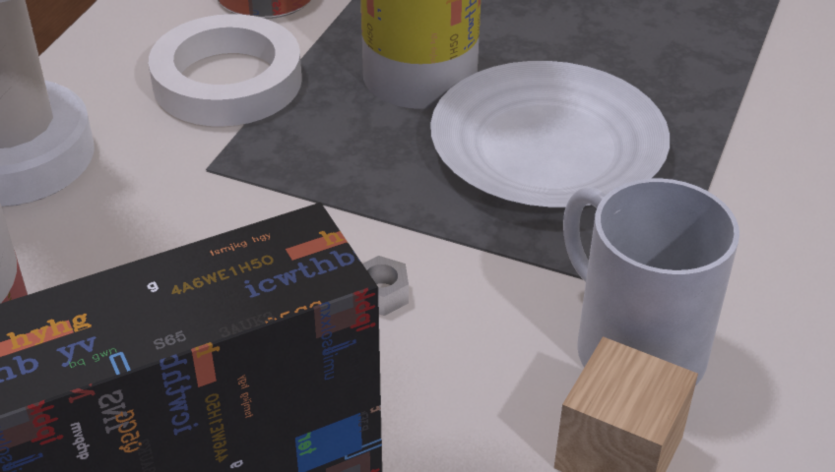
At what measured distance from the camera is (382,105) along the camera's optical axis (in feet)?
2.994

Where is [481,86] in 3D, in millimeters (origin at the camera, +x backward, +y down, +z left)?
(-906, -111, -47)

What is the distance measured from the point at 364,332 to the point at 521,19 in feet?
1.817

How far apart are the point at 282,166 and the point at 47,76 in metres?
0.220

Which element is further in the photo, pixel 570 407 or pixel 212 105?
pixel 212 105

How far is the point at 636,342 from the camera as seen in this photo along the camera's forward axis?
0.679m

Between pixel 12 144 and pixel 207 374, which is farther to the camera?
pixel 12 144

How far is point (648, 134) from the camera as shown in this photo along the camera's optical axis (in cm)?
86.6

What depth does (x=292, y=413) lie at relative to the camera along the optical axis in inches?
20.23

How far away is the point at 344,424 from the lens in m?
0.535

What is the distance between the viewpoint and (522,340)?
74.2cm

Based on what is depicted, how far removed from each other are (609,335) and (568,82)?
284 millimetres

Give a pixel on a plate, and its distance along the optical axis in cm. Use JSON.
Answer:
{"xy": [548, 132], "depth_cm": 88.4}

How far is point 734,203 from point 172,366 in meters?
0.491

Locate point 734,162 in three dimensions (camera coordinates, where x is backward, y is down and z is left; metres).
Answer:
(-0.869, -0.052, -0.225)

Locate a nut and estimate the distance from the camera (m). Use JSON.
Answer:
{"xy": [392, 277], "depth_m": 0.771}

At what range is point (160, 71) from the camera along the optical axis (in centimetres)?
90.2

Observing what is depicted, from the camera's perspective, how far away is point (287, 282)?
489 mm

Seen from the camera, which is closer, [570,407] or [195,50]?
[570,407]
